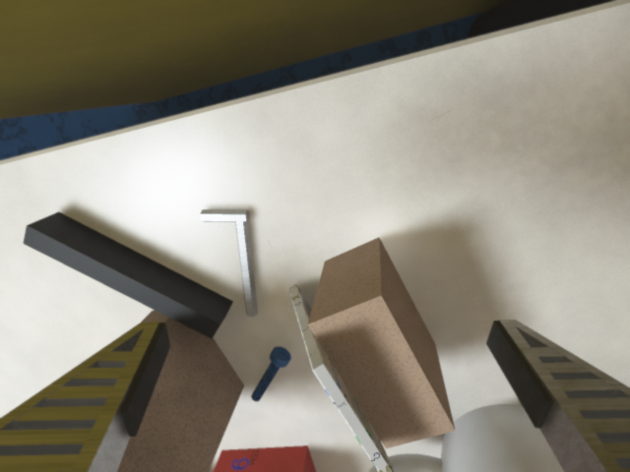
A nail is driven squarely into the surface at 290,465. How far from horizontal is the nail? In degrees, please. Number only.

0

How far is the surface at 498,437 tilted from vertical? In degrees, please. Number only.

7

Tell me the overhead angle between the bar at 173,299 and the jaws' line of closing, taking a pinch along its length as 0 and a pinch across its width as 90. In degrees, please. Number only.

26

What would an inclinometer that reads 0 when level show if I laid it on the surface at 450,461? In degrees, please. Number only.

82

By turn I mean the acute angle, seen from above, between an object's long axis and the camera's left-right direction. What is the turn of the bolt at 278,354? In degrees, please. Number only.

63

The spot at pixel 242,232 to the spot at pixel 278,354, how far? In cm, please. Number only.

7.2

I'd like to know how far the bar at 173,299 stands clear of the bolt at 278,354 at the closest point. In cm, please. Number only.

3.1

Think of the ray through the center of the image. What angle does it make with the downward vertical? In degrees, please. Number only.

23

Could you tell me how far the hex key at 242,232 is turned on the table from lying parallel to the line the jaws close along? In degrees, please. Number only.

86

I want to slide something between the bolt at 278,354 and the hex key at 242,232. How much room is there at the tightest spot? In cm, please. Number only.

2.2

